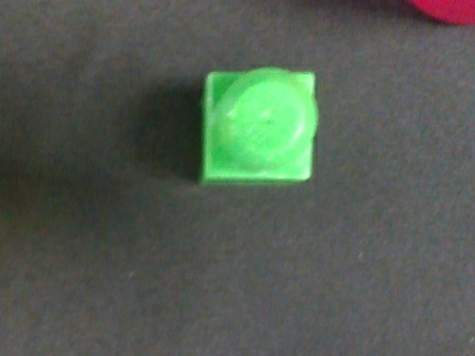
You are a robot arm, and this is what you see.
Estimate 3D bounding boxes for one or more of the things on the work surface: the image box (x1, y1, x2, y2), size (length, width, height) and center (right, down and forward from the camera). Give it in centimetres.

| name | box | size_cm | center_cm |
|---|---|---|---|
| green toy block | [202, 68, 318, 183] | [3.1, 3.1, 5.8] | [0.5, -1.5, 19.8] |

